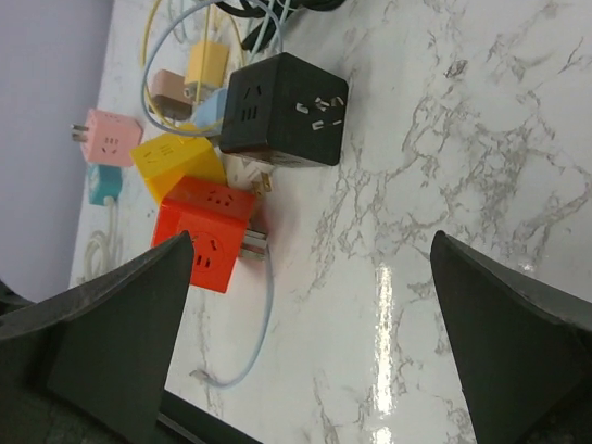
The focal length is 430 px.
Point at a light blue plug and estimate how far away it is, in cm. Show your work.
Position in the image: (104, 178)
Opposite edges: (88, 185), (121, 183)
Apparent size = sqrt((121 - 88)^2 + (185 - 183)^2) = 33 px
True size: about 4.9 cm
Depth = focal length * true size / apparent size = 430 * 4.9 / 33 = 63.8 cm
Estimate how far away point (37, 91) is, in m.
0.79
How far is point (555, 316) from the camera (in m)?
0.08
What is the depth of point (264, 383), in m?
0.30
